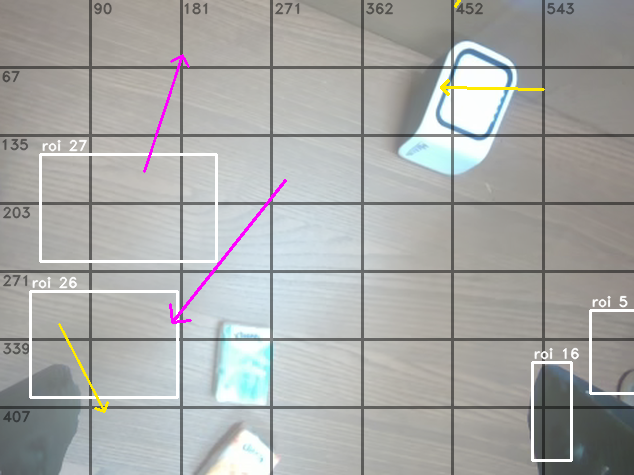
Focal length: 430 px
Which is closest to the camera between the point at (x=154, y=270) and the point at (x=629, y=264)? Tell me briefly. It looks like the point at (x=154, y=270) is nearer.
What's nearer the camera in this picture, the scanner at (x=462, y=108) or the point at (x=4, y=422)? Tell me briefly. It's the point at (x=4, y=422).
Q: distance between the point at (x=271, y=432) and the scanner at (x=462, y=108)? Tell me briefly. I get 400 mm.
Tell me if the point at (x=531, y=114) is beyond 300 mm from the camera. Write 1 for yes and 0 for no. 1
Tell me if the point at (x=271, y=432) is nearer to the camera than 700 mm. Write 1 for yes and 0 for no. 1
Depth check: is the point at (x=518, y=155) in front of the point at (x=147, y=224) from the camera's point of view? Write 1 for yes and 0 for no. 0
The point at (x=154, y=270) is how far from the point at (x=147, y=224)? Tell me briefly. My estimate is 46 mm.
